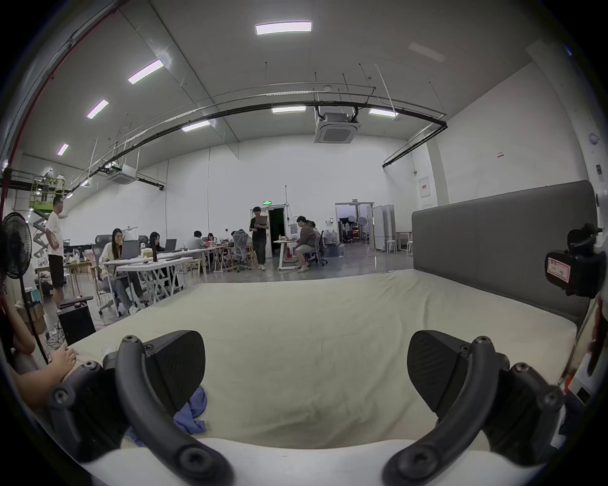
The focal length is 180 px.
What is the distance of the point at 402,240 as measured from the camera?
6.621m

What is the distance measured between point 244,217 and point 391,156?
690.7cm

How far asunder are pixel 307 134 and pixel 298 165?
1624mm

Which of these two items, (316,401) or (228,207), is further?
(228,207)

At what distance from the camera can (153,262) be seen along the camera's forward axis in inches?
43.14

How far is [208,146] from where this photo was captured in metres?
6.735

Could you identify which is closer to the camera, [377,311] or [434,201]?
[377,311]

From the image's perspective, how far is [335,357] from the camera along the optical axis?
1.534 feet

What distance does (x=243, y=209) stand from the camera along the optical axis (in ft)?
23.170

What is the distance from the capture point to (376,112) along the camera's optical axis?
5.159 metres

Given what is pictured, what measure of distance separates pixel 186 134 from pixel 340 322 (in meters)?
8.209

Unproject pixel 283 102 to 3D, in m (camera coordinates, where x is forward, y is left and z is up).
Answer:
(3.149, 0.460, 3.078)

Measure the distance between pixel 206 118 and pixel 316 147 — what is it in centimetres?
502.5

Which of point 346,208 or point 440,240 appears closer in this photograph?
point 440,240

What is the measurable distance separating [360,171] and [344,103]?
173.42 inches

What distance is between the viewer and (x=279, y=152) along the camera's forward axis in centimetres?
704.2

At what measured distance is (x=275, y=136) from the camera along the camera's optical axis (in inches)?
275.23

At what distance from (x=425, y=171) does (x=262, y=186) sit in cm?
723.7

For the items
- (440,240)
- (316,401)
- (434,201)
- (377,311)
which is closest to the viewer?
(316,401)

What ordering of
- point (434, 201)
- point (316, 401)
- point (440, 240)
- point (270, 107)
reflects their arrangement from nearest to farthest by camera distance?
point (316, 401)
point (440, 240)
point (270, 107)
point (434, 201)

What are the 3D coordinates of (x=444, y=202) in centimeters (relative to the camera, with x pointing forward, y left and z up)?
(609.5, -602.7, 179.1)

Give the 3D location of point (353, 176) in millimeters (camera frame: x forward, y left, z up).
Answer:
(7216, -2096, 2888)

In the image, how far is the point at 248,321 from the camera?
2.447 ft
